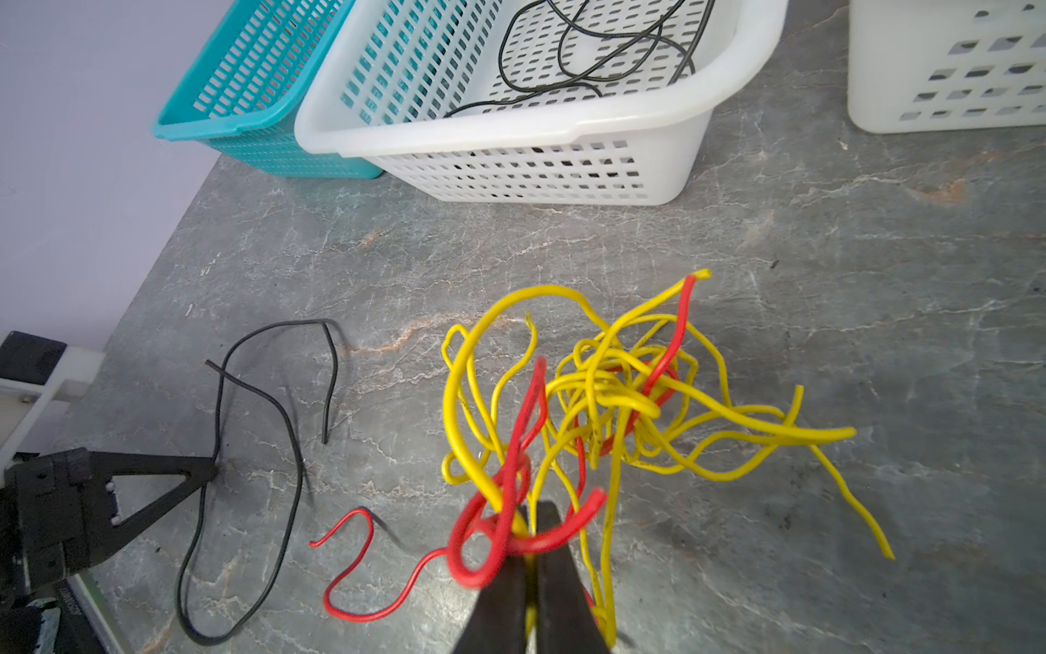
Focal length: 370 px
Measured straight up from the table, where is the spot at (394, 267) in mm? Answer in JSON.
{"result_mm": 0}
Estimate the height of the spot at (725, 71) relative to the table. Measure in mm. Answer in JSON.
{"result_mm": 107}
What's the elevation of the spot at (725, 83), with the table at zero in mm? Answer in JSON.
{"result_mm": 106}
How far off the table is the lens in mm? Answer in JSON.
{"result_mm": 203}
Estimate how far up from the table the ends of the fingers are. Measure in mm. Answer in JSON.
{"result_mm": 105}
